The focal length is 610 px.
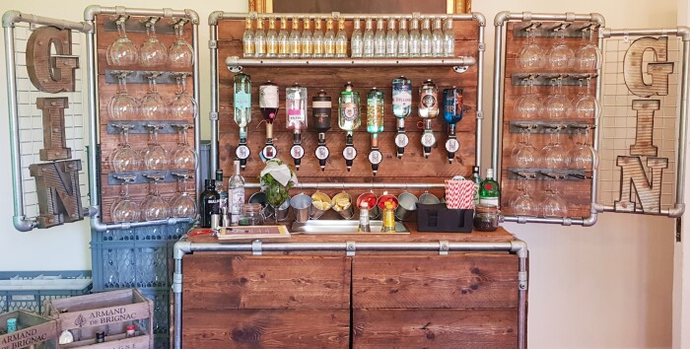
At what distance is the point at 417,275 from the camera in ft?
8.59

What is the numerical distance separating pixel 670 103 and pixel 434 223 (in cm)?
158

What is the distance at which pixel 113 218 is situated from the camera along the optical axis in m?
2.89

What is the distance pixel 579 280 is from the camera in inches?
139

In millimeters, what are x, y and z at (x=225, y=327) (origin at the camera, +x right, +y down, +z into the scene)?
(-508, 651, 2609)

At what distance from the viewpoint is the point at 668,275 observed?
3480 millimetres

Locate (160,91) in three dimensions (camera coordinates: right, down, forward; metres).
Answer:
(-0.89, -0.40, 2.97)

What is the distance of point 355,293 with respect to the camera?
2.61 metres

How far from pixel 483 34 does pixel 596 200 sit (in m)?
1.03

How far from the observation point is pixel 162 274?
303 cm

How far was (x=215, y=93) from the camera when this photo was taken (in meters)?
3.01

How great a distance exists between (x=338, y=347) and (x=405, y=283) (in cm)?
39

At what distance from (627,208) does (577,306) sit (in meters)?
0.83

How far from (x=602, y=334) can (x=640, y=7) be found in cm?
186

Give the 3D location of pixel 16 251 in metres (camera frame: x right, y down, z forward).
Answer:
(-1.81, 0.43, 3.39)

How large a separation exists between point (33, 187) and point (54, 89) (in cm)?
69

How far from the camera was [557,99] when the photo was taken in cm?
294

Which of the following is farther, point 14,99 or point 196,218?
point 196,218

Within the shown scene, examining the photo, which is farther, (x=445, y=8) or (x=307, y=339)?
(x=445, y=8)

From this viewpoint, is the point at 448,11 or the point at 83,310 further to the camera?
the point at 448,11

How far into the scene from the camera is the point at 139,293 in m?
2.81
